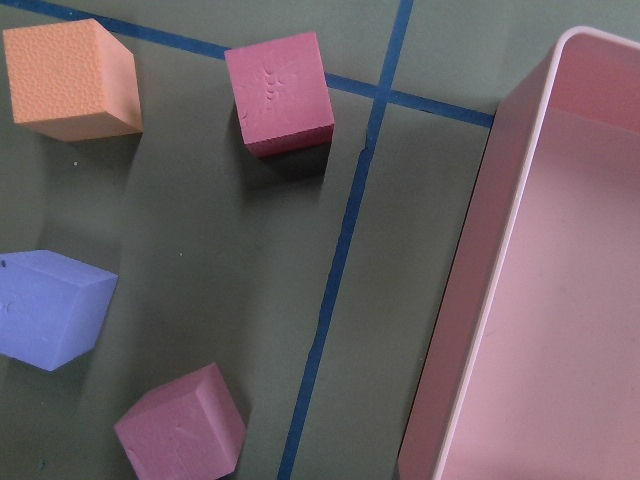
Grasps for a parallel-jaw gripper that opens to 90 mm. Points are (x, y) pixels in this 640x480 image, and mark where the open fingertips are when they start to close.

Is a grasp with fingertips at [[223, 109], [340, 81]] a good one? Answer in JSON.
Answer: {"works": true}

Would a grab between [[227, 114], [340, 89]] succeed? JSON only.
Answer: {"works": true}

